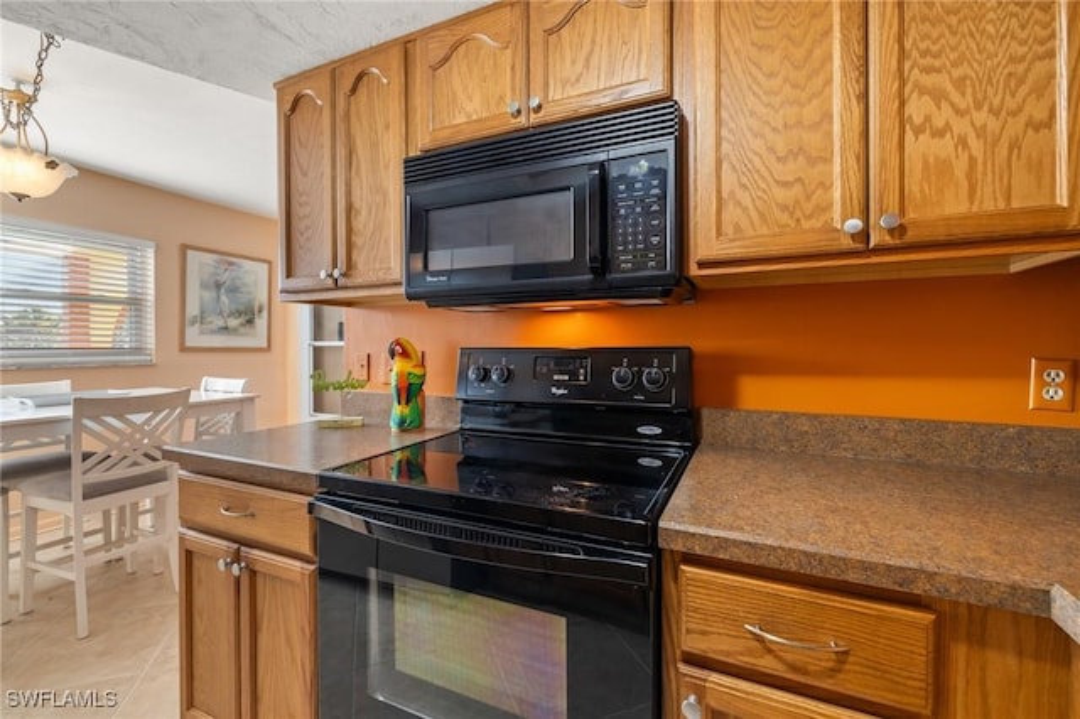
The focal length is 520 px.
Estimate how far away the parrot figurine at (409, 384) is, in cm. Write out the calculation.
Opposite edges: (406, 338), (408, 431)
True span ≈ 30.8 cm
Span in the image = sqrt((408 - 406)^2 + (431 - 338)^2) = 93 px
Distance = focal length * true span / span in the image = 520 * 30.8 / 93 = 172.2 cm
